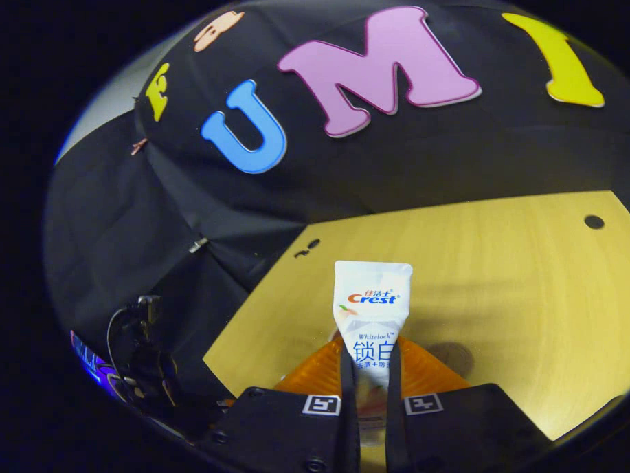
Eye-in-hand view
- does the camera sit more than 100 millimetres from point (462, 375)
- Yep
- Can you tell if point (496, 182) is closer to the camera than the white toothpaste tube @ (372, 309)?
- Nope
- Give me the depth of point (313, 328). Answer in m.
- 0.475 metres
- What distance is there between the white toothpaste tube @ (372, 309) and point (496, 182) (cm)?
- 53.4 centimetres
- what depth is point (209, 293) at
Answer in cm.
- 100.0 centimetres
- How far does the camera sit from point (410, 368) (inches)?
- 3.4 inches
